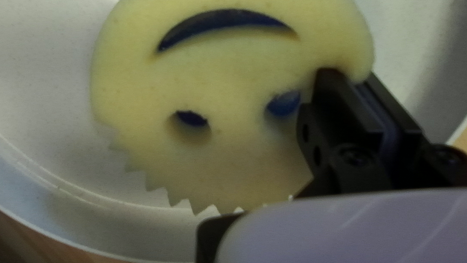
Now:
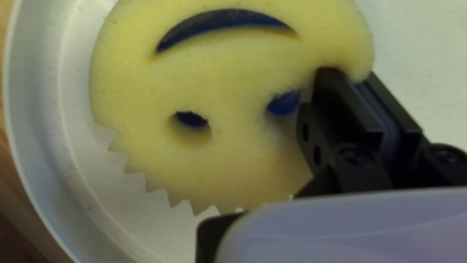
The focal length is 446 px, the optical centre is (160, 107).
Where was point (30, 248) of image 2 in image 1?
out of view
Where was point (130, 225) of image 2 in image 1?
[10, 132]
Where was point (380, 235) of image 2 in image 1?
on the gripper
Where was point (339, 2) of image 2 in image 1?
moved
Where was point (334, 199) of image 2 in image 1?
on the gripper
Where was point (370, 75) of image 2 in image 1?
on the gripper
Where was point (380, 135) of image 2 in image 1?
on the gripper
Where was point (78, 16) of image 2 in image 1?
out of view
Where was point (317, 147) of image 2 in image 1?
on the gripper
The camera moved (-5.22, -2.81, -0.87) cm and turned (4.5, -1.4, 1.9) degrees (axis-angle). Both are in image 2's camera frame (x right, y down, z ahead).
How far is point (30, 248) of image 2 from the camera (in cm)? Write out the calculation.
Same point in image 1: out of view, so can't triangulate
Depth ~ 24.4 cm
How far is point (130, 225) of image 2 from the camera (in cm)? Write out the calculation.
Same point in image 1: (10, 132)
Lens distortion: small
With the camera's turn undone = (10, 132) rotated by (-4.5, 1.4, -1.9) degrees = (22, 172)
Disparity in x = 22 - 130 = -108 px
Pixels from centre = 22 - 160 = -138 px
Depth = (focal length * move right - pixels from centre * move ahead) / disparity = (446 * (-5.22) - (-138) * (-0.87)) / (-108) = (-2328.12 - 120.06) / (-108) = -2448.18 / (-108) = 22.7 cm
